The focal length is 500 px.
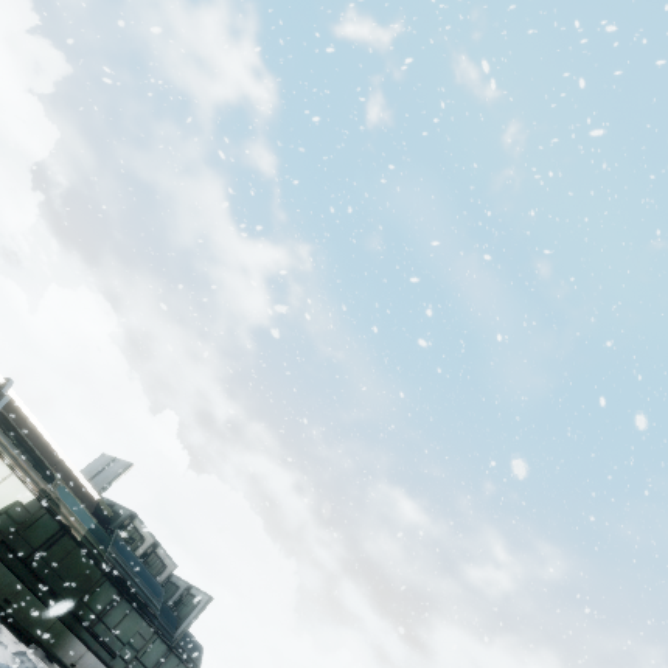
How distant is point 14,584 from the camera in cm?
1807

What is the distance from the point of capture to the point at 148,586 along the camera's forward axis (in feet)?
69.2

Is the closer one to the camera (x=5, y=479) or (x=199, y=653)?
(x=5, y=479)

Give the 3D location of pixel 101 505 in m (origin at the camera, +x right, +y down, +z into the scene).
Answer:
(-9.62, 7.23, 22.99)

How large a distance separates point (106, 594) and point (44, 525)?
12.2 ft

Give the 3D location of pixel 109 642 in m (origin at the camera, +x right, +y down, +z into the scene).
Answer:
(-8.05, 11.34, 20.18)

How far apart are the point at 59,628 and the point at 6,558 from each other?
3.31 meters

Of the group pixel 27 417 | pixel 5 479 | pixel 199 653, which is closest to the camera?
pixel 5 479

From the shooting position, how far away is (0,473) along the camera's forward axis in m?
17.7

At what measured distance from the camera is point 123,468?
87.2 ft

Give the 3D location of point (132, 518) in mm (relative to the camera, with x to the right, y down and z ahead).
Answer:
(-8261, 7722, 22735)

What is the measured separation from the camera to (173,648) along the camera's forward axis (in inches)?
863

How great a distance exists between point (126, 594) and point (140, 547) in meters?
2.29

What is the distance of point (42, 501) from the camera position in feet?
60.8

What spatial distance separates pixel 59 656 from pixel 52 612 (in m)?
1.60

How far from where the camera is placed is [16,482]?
59.1ft

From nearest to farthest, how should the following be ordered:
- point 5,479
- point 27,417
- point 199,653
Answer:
point 5,479 < point 27,417 < point 199,653

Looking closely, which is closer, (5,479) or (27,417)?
(5,479)

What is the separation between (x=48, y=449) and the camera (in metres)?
21.1

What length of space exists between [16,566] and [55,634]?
2965 millimetres

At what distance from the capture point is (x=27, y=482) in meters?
18.2

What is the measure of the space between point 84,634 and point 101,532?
3.37m
